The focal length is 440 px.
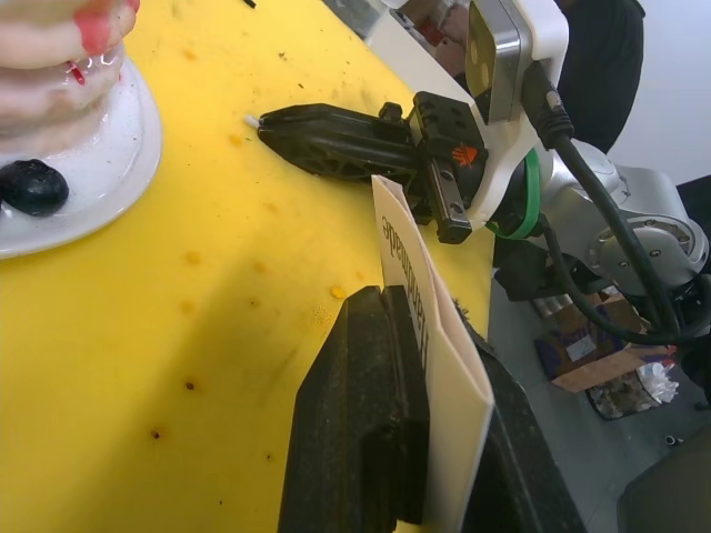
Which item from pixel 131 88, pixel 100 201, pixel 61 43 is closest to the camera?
pixel 61 43

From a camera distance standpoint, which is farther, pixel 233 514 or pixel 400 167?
pixel 400 167

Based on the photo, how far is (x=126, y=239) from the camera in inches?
4.86

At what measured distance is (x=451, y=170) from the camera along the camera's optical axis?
0.200m

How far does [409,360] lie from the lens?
0.067m

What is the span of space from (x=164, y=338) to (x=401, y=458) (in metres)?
0.078

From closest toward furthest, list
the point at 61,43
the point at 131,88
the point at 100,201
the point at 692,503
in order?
the point at 61,43 → the point at 100,201 → the point at 131,88 → the point at 692,503

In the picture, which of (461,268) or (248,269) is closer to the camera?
(248,269)

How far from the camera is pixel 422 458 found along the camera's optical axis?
6.2cm

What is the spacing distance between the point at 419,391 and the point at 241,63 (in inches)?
7.83

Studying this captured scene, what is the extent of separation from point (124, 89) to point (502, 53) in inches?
5.05

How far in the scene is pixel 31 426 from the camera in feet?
0.284

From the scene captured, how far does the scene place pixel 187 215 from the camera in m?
0.141

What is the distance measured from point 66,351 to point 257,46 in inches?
7.48

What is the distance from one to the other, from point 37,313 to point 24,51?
0.055m

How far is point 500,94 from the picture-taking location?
0.564 feet

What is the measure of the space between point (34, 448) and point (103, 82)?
0.284ft

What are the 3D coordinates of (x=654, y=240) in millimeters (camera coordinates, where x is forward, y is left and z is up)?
(236, -162, 15)

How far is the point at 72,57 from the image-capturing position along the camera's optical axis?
0.093 metres

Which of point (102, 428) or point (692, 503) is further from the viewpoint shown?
point (692, 503)

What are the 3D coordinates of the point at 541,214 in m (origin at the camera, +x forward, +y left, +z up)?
(0.224, -0.095, 0.027)

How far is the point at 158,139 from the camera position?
0.454 ft

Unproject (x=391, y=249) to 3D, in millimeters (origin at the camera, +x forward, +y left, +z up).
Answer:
(92, -7, 4)
